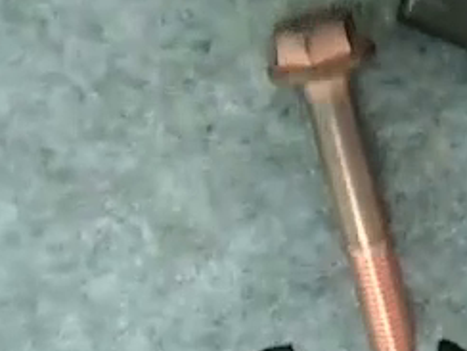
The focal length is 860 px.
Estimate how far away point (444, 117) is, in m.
0.175
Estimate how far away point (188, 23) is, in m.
0.169
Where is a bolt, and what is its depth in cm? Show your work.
Position in the image: (353, 177)
Edge pixels: (312, 14), (360, 310)
Apparent span = √((360 − 312)² + (310 − 14)²) = 300 px
Physical span ≈ 6.3 cm
Depth = focal length × physical span / apparent span = 860 × 6.3 / 300 = 18.1 cm
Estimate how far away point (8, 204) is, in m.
0.181
